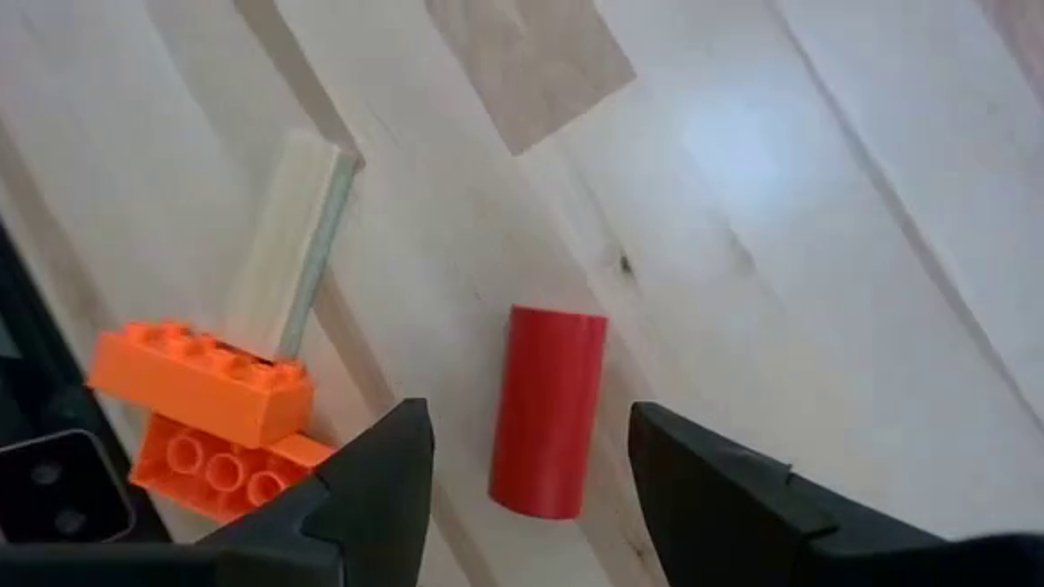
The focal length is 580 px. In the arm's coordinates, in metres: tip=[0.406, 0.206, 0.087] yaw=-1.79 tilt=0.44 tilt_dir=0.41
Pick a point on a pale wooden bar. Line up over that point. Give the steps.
Pale wooden bar: at (297, 227)
Where the gripper would land: (570, 389)
Error right in the image ≈ -0.094 m
Error up in the image ≈ 0.051 m
Image right, in the arm's axes = (cos(yaw), sin(yaw)) = (cos(-1.79), sin(-1.79)) = (-0.217, -0.976)
Image up, in the arm's axes = (-sin(yaw), cos(yaw)) = (0.976, -0.217)
Move = error right · image right + error up · image up = -0.094 · (-0.217, -0.976) + 0.051 · (0.976, -0.217) = (0.070, 0.081) m
New position = tip + move = (0.406, 0.206) + (0.070, 0.081) = (0.476, 0.287) m
Length of the move = √(0.070² + 0.081²) = 0.107 m
Already lined up (within 0.02 m)? 0.107 ≥ 0.02, so no
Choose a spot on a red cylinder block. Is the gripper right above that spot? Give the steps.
Red cylinder block: at (546, 411)
Where the gripper would land: (570, 389)
Error right in the image ≈ -0.007 m
Error up in the image ≈ -0.007 m
Image right, in the arm's axes = (cos(yaw), sin(yaw)) = (cos(-1.79), sin(-1.79)) = (-0.217, -0.976)
Image up, in the arm's axes = (-sin(yaw), cos(yaw)) = (0.976, -0.217)
Move = error right · image right + error up · image up = -0.007 · (-0.217, -0.976) + (-0.007) · (0.976, -0.217) = (-0.005, 0.008) m
New position = tip + move = (0.406, 0.206) + (-0.005, 0.008) = (0.401, 0.214) m
Length of the move = √((-0.005)² + 0.008²) = 0.009 m
Lined up (within 0.02 m)? 0.009 < 0.02, so yes
